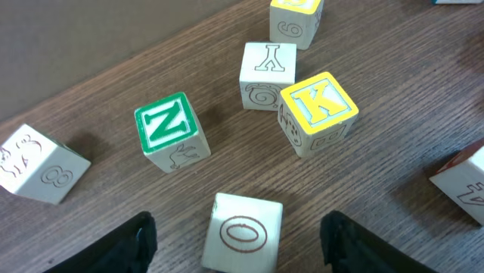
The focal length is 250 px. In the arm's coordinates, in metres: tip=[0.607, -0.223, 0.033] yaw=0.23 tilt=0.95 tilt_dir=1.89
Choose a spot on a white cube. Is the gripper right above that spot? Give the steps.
White cube: pixel (42, 167)
Where the gripper would land: (242, 227)
Offset right in the image ≈ -0.107 m
Offset up in the image ≈ 0.030 m
Image right, in the arm's axes = (cos(yaw), sin(yaw)) = (cos(0.23), sin(0.23)) = (0.974, 0.228)
Image up, in the arm's axes = (-sin(yaw), cos(yaw)) = (-0.228, 0.974)
Move = offset right × image right + offset up × image up = -0.107 × (0.974, 0.228) + 0.030 × (-0.228, 0.974) = (-0.111, 0.005) m
Target = tip + move = (0.607, -0.223) + (-0.111, 0.005) = (0.496, -0.218) m
Length of the move = √((-0.111)² + 0.005²) = 0.111 m
Lined up (within 0.02 m)? 0.111 ≥ 0.02, so no
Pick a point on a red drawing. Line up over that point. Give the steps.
Red drawing: pixel (243, 245)
Where the gripper would land: (242, 227)
Offset right in the image ≈ 0.001 m
Offset up in the image ≈ -0.006 m
Image right, in the arm's axes = (cos(yaw), sin(yaw)) = (cos(0.23), sin(0.23)) = (0.974, 0.228)
Image up, in the arm's axes = (-sin(yaw), cos(yaw)) = (-0.228, 0.974)
Move = offset right × image right + offset up × image up = 0.001 × (0.974, 0.228) + (-0.006) × (-0.228, 0.974) = (0.002, -0.006) m
Target = tip + move = (0.607, -0.223) + (0.002, -0.006) = (0.609, -0.229) m
Length of the move = √(0.002² + (-0.006)²) = 0.006 m
Lined up before moving (within 0.02 m)? 0.006 < 0.02, so yes
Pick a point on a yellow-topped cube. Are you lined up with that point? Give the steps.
Yellow-topped cube: pixel (318, 109)
Where the gripper would land: (242, 227)
Offset right in the image ≈ 0.038 m
Offset up in the image ≈ 0.056 m
Image right, in the arm's axes = (cos(yaw), sin(yaw)) = (cos(0.23), sin(0.23)) = (0.974, 0.228)
Image up, in the arm's axes = (-sin(yaw), cos(yaw)) = (-0.228, 0.974)
Move = offset right × image right + offset up × image up = 0.038 × (0.974, 0.228) + 0.056 × (-0.228, 0.974) = (0.024, 0.063) m
Target = tip + move = (0.607, -0.223) + (0.024, 0.063) = (0.631, -0.160) m
Length of the move = √(0.024² + 0.063²) = 0.067 m
Lined up (within 0.02 m)? 0.067 ≥ 0.02, so no
